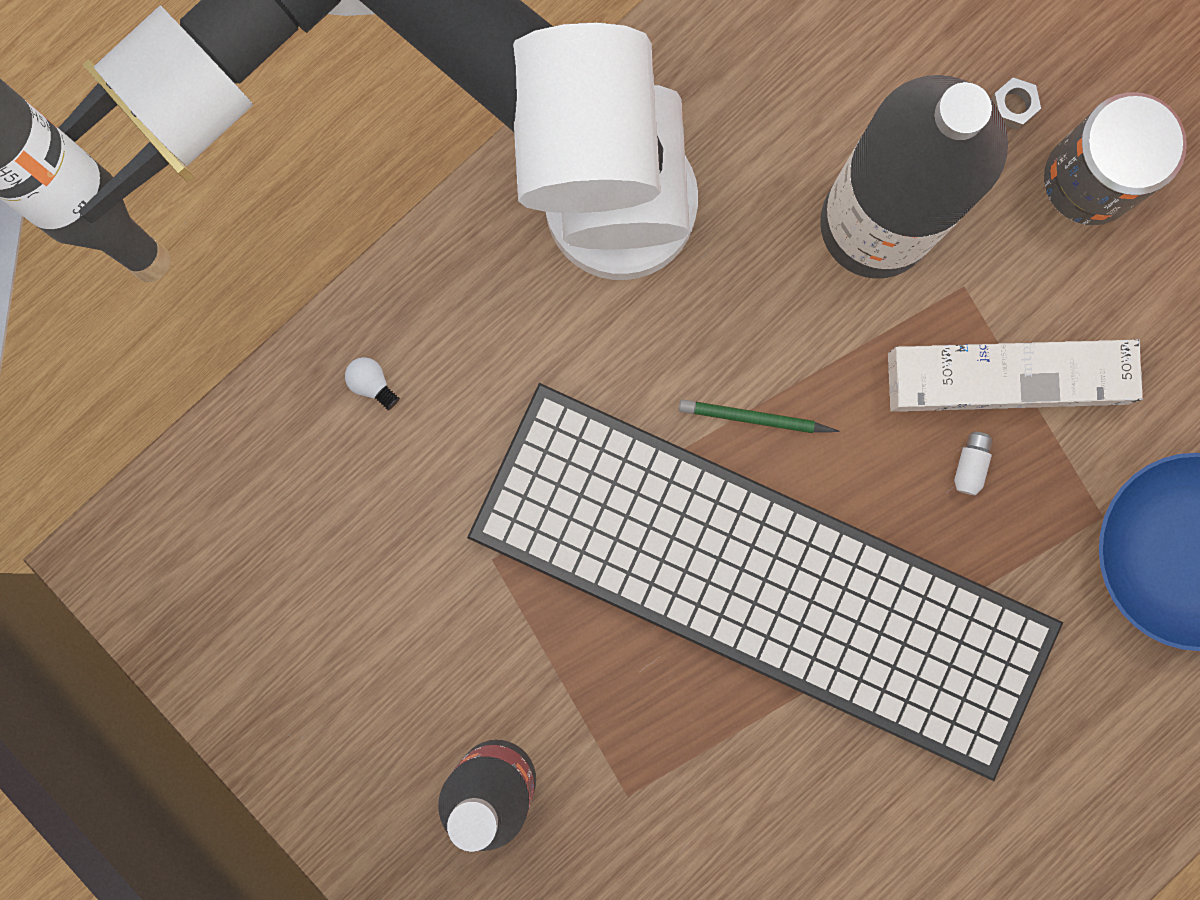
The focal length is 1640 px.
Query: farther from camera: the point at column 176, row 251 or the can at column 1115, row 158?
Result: the point at column 176, row 251
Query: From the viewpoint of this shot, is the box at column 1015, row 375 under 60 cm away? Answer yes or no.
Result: no
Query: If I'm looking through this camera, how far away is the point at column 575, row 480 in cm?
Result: 123 cm
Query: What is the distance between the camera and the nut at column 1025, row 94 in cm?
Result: 126 cm
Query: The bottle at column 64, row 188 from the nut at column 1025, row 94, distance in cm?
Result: 71 cm
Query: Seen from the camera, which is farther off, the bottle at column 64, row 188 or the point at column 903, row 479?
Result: the point at column 903, row 479
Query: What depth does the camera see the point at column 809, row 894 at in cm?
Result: 123 cm
